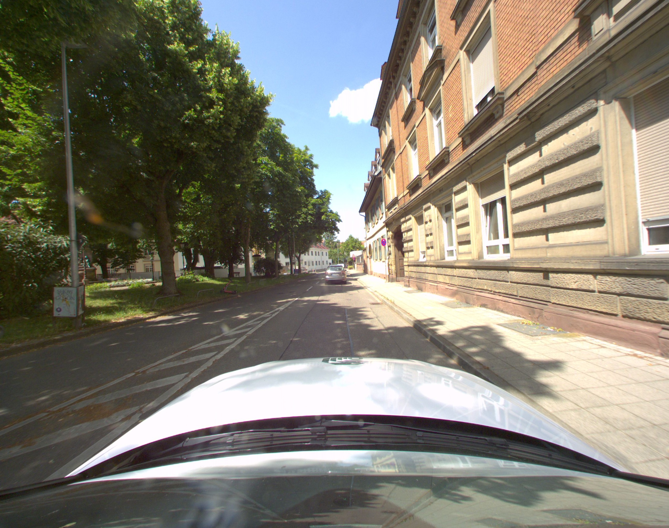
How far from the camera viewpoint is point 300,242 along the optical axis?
4716cm

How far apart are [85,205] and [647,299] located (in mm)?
17608

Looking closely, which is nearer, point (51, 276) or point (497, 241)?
point (497, 241)

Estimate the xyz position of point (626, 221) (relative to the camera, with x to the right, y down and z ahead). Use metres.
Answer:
(4.08, -0.58, 3.55)

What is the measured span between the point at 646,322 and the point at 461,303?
4.54 m

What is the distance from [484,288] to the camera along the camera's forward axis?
22.4ft

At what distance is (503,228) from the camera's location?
6330mm

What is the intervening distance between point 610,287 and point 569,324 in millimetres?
940

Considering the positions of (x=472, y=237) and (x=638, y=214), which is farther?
(x=472, y=237)

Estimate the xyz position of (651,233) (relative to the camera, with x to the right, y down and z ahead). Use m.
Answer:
(4.40, -0.40, 3.53)

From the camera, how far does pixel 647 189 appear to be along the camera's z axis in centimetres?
338

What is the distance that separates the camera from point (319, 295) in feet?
43.5

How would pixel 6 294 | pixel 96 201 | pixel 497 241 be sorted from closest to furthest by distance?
pixel 497 241 → pixel 6 294 → pixel 96 201

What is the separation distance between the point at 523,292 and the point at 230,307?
10.5 meters

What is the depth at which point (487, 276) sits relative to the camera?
668 cm

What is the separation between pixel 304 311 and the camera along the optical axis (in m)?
8.48

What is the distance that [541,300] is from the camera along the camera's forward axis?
196 inches

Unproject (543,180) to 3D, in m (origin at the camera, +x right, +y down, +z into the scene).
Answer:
(3.86, -1.53, 4.73)

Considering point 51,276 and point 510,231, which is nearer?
point 510,231

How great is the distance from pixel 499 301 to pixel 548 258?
5.95 ft

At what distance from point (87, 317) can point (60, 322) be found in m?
0.69

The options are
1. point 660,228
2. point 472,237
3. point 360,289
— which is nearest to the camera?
point 660,228

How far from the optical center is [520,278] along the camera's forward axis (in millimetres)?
5473
